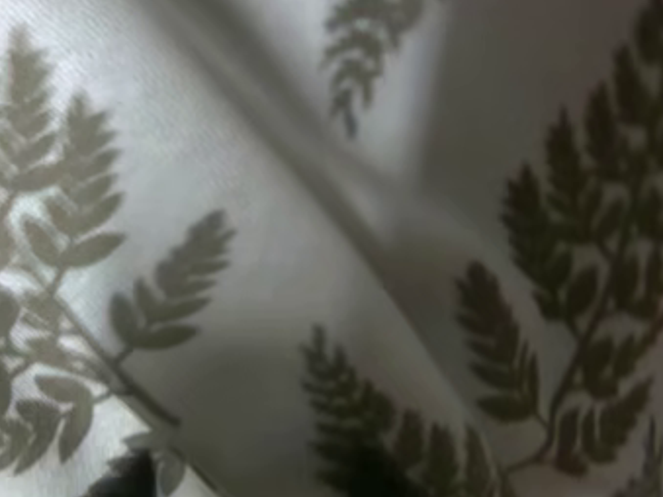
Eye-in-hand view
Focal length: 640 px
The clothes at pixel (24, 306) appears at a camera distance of 3.3 inches.
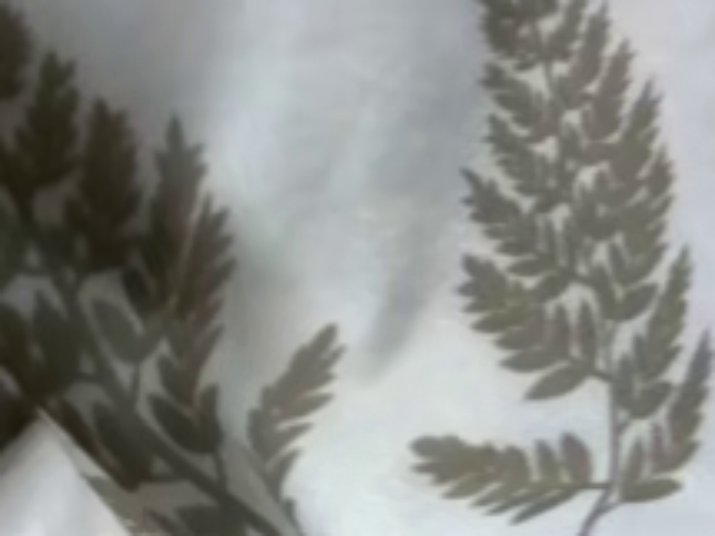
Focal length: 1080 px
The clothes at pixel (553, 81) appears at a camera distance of 5.7 inches.
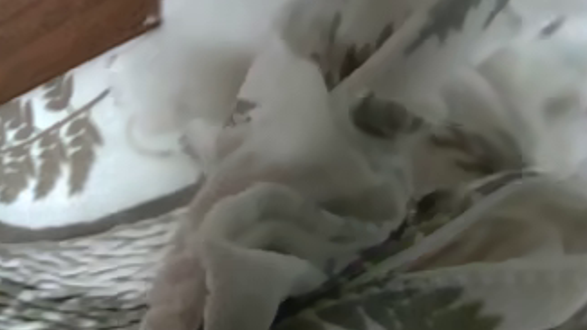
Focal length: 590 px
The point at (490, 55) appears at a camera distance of 5.3 inches.
